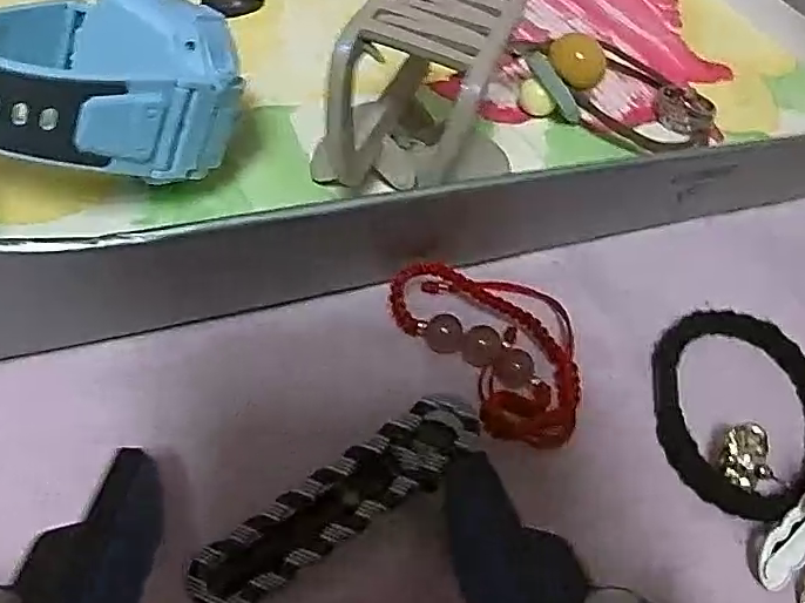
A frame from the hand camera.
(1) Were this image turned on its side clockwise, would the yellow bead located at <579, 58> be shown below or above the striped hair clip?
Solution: below
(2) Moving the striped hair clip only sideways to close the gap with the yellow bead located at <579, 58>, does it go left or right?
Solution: right
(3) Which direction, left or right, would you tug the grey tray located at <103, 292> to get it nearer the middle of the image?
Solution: right
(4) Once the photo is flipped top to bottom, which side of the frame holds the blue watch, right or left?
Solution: left
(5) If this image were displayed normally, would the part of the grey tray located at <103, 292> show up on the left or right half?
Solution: left
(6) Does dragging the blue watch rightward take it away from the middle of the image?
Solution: no
